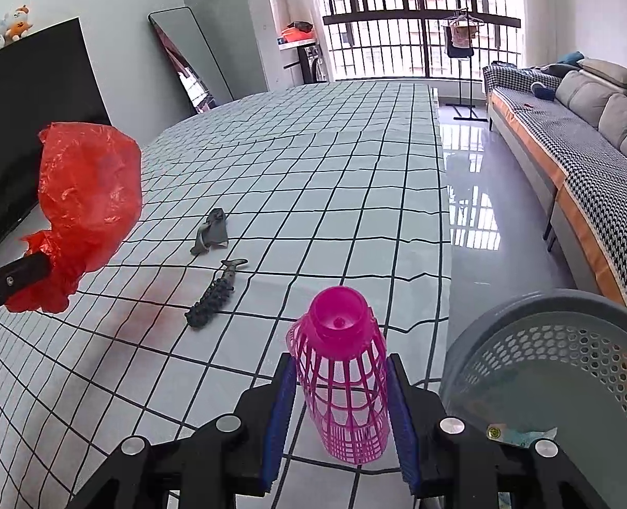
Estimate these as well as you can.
**Question:** Depth-wise, the point at (140, 161) or the point at (175, 295): which comes first?
**Answer:** The point at (140, 161)

**Question:** Is the point at (260, 72) less than 400 centimetres from the camera? Yes or no?
**Answer:** Yes

**Question:** does the point at (306, 170) exceed 76 centimetres in distance from the camera
Yes or no?
**Answer:** No

**Question:** From where the camera stands, is the point at (312, 503) or the point at (274, 89) closer?
**Answer:** The point at (312, 503)

